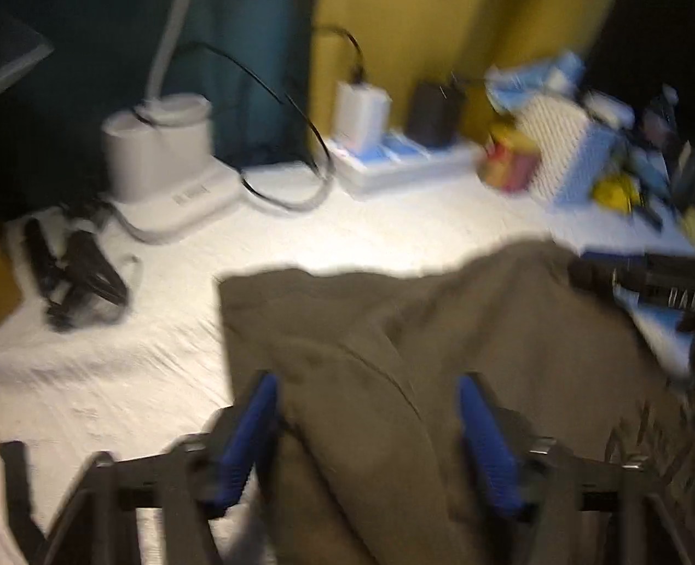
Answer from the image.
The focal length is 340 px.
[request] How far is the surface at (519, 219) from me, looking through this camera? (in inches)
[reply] Its depth is about 11.5 inches.
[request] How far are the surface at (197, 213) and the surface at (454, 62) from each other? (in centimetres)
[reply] Roughly 27.8 centimetres in a straight line.
